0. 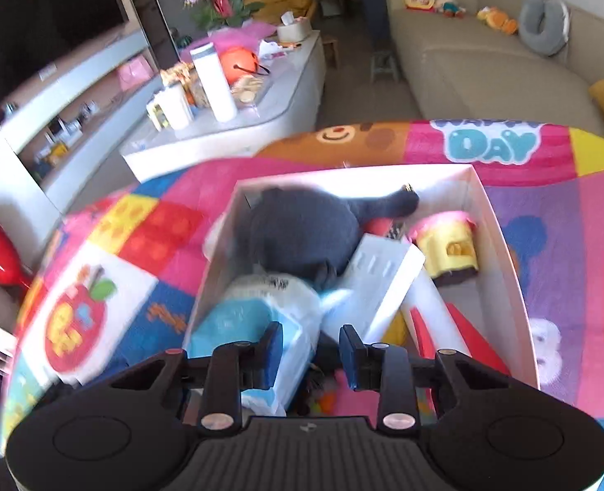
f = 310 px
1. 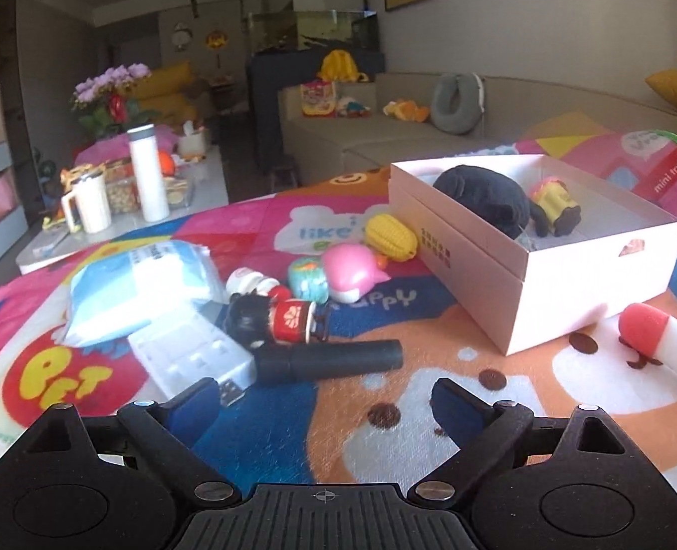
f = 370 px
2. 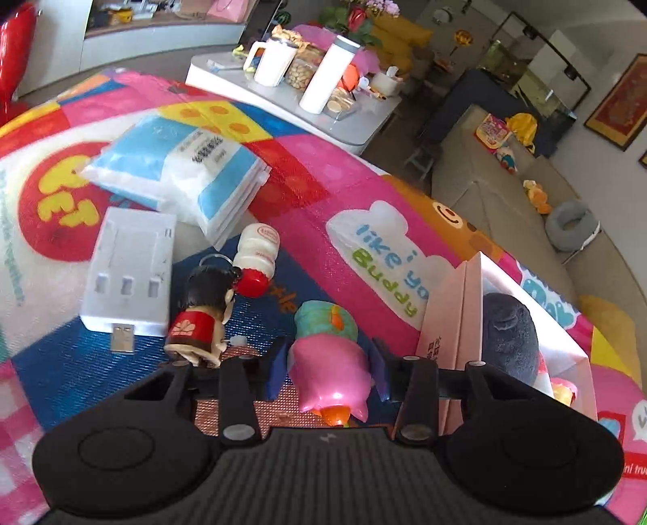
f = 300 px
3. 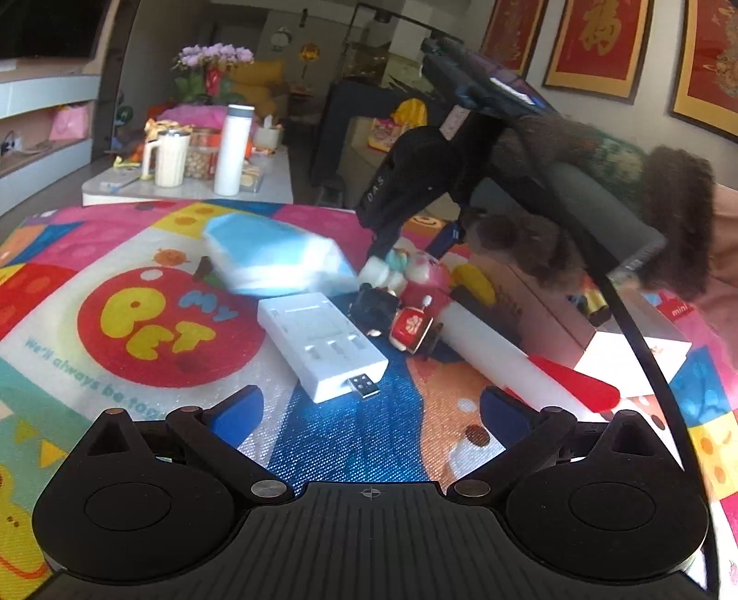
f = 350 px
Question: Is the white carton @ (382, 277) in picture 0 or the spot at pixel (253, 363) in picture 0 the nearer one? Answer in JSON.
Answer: {"value": "spot at pixel (253, 363) in picture 0"}

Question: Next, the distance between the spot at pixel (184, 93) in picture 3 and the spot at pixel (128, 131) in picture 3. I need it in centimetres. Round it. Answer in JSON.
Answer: {"value_cm": 192}

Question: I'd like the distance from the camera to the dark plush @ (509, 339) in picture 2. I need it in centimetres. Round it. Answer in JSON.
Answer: {"value_cm": 18}

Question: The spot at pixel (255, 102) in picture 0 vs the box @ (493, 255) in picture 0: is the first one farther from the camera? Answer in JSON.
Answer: {"value": true}

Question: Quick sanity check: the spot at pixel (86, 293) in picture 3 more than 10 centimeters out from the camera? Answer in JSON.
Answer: {"value": true}

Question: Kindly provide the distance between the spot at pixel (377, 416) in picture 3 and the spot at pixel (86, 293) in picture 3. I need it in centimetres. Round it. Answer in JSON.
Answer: {"value_cm": 22}

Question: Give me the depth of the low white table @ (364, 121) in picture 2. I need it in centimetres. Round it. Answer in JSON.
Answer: {"value_cm": 87}

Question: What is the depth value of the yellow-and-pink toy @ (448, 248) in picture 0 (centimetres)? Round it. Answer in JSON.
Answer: {"value_cm": 20}

